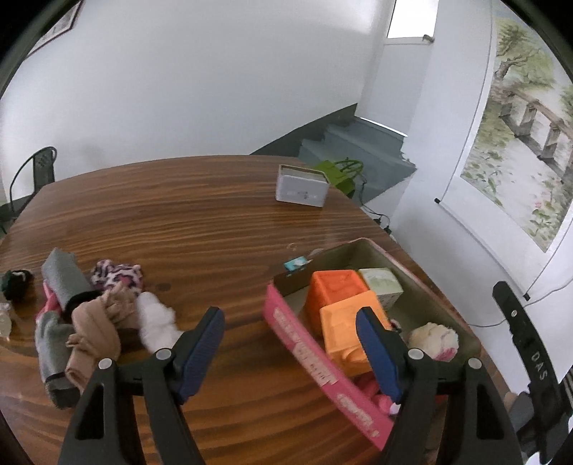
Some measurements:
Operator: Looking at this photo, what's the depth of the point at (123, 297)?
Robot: 0.17 m
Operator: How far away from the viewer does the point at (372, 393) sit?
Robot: 0.17 m
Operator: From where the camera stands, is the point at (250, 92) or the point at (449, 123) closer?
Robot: the point at (449, 123)
